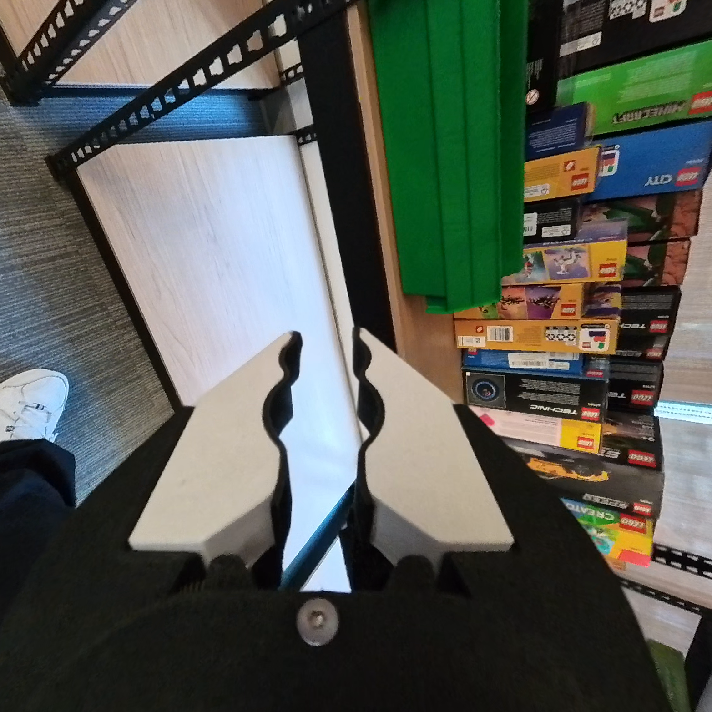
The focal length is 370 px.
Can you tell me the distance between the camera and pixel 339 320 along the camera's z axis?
4.157 feet

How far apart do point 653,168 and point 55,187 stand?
95.6 centimetres

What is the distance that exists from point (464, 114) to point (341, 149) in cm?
11.3

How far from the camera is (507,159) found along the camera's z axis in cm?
38.5

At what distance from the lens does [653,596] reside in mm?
1079

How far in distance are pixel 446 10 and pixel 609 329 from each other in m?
0.369

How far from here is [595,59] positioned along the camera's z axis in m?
0.497

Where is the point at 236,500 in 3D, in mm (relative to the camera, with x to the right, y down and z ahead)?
(-24, 28, 69)

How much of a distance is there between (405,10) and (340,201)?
14.8cm

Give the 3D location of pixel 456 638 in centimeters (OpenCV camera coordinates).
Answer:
(1.3, 3.7, 4.8)

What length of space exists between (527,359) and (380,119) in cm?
37.5

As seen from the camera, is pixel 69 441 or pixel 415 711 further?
pixel 69 441

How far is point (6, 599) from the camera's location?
372mm

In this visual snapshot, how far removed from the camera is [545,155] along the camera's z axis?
1.490 ft

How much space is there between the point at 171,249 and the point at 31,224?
23.5 centimetres

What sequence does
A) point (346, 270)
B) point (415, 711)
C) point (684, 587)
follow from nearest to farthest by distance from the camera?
1. point (415, 711)
2. point (346, 270)
3. point (684, 587)

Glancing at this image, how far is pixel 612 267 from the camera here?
433 mm

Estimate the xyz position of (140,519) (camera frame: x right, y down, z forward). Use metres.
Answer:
(-0.040, 0.030, 0.064)

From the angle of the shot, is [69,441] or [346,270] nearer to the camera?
[346,270]

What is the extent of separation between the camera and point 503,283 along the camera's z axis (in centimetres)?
49.7

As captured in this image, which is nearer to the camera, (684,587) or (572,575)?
(572,575)

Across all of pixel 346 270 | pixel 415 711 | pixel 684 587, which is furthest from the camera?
pixel 684 587

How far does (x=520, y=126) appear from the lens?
1.198 feet
